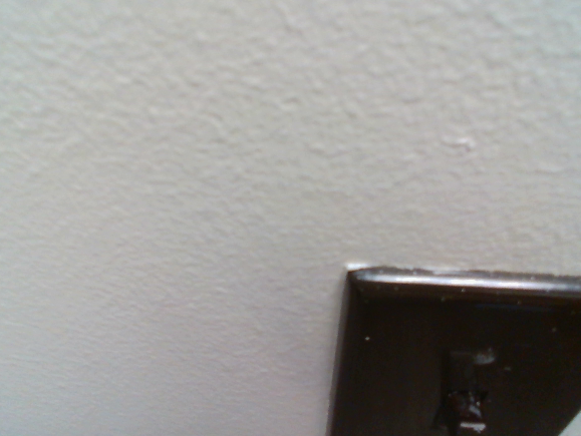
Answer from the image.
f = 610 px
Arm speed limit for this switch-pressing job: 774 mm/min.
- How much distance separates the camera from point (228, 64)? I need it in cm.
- 9cm.
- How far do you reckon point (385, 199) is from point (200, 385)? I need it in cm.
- 9cm.
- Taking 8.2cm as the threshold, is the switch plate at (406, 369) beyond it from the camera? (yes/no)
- Yes.
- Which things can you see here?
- A wall and a dark switch plate
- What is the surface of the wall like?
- Bumpy, with a fine raised texture
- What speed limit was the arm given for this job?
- 774 mm/min
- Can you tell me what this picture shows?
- It is a close, slightly blurry view of a pale textured wall with a dark brown plate, which looks like a light switch cover, in the lower right corner.
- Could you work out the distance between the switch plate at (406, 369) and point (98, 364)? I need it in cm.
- 8cm.
